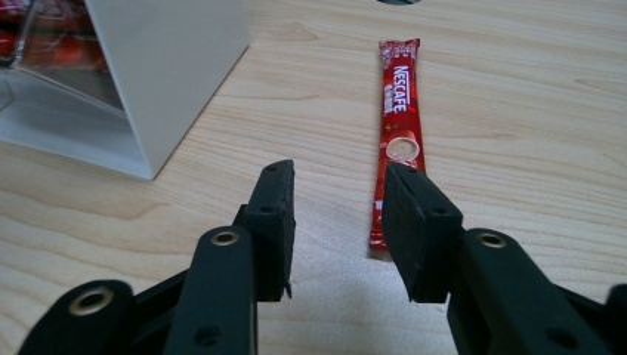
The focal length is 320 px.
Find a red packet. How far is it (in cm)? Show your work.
Position in the image: (401, 132)
Opposite edges: (381, 143), (422, 146)
Apparent size = √((422 - 381)² + (146 - 143)²) = 41 px
Physical size ≈ 2.0 cm
Distance from the camera = focal length × physical size / apparent size = 320 × 2.0 / 41 = 15.6 cm
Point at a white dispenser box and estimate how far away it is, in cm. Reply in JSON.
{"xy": [107, 105], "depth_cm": 13.7}
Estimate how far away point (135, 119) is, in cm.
14.0
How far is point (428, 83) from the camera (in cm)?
20.4
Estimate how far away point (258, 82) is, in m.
0.208
